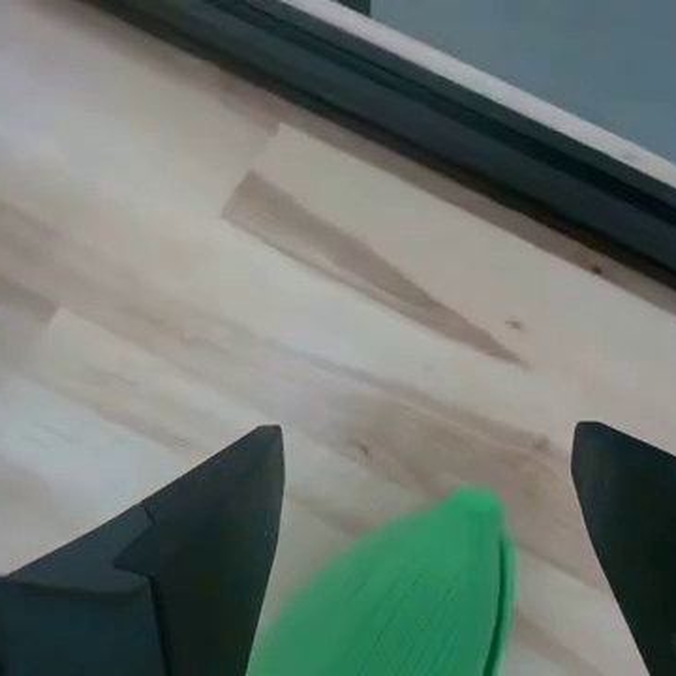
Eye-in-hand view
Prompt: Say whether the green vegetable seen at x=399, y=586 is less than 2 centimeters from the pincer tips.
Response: no

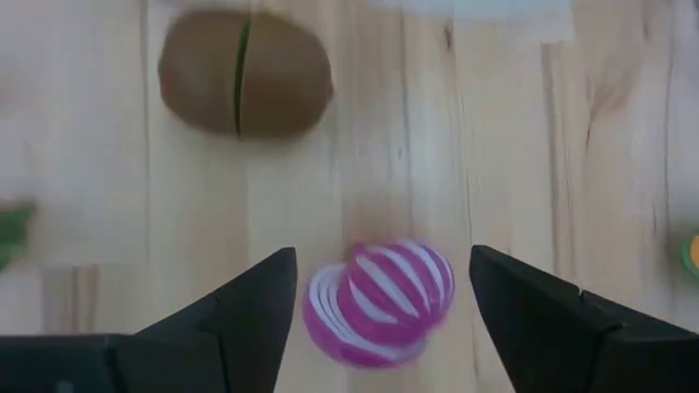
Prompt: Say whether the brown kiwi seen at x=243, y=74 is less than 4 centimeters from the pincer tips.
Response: no

